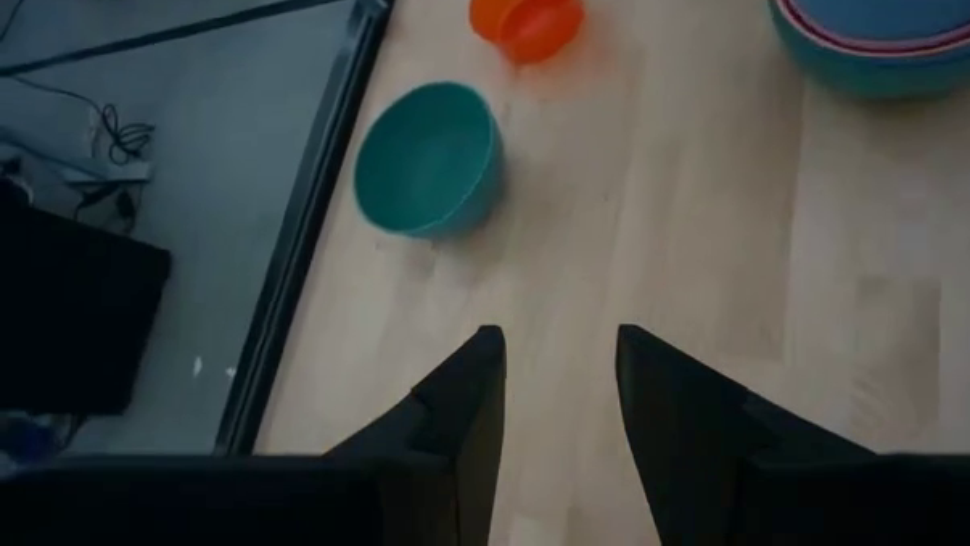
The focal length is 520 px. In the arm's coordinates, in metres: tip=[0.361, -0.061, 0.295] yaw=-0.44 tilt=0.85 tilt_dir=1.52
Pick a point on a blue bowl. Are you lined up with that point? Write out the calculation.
Blue bowl: at (863, 12)
Where the gripper would land, going straight down: (704, 449)
Offset right in the image ≈ 0.130 m
Offset up in the image ≈ 0.226 m
Image right, in the arm's axes = (cos(yaw), sin(yaw)) = (cos(-0.44), sin(-0.44)) = (0.905, -0.426)
Image up, in the arm's axes = (-sin(yaw), cos(yaw)) = (0.426, 0.905)
Move = offset right · image right + offset up · image up = 0.130 · (0.905, -0.426) + 0.226 · (0.426, 0.905) = (0.214, 0.149) m
Target = tip + move = (0.361, -0.061) + (0.214, 0.149) = (0.575, 0.088) m
Length of the move = √(0.214² + 0.149²) = 0.261 m
Lined up (within 0.02 m)? 0.261 ≥ 0.02, so no
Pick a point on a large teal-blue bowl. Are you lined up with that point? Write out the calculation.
Large teal-blue bowl: at (430, 157)
Where the gripper would land, going straight down: (704, 449)
Offset right in the image ≈ -0.224 m
Offset up in the image ≈ 0.284 m
Image right, in the arm's axes = (cos(yaw), sin(yaw)) = (cos(-0.44), sin(-0.44)) = (0.905, -0.426)
Image up, in the arm's axes = (-sin(yaw), cos(yaw)) = (0.426, 0.905)
Move = offset right · image right + offset up · image up = -0.224 · (0.905, -0.426) + 0.284 · (0.426, 0.905) = (-0.082, 0.352) m
Target = tip + move = (0.361, -0.061) + (-0.082, 0.352) = (0.279, 0.291) m
Length of the move = √((-0.082)² + 0.352²) = 0.361 m
Lined up (within 0.02 m)? 0.361 ≥ 0.02, so no
